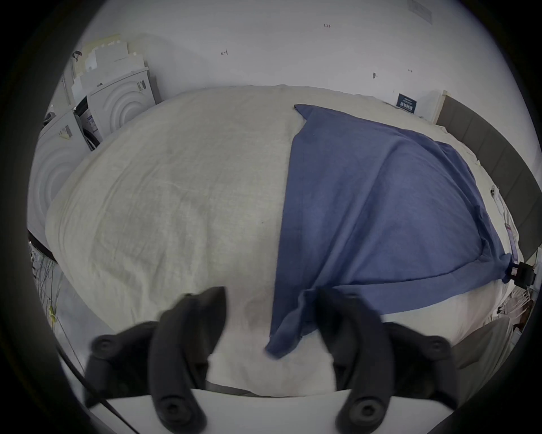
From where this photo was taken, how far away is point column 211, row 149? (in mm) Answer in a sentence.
It's roughly 249 mm from the lens.

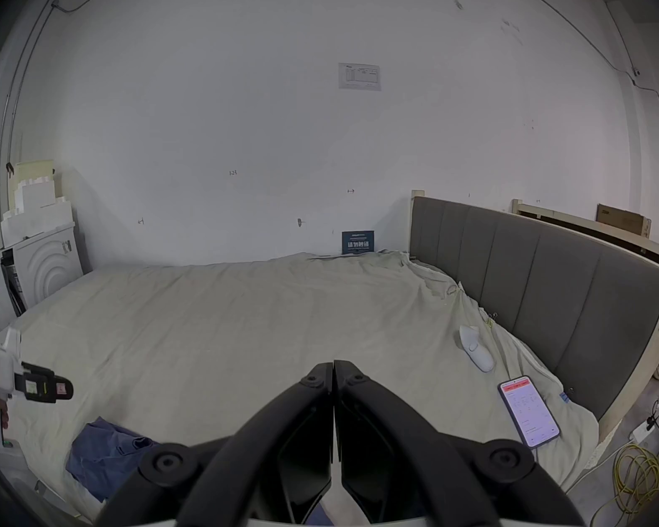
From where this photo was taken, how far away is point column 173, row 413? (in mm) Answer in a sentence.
It's roughly 340 mm from the lens.

